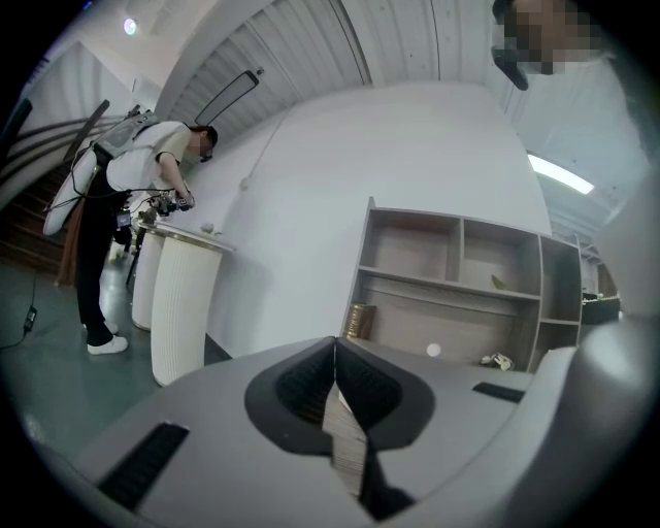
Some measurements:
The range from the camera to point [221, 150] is 187.8 cm.
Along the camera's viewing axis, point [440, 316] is 46.0 cm out.
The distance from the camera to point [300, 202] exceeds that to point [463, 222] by 45.5 cm.
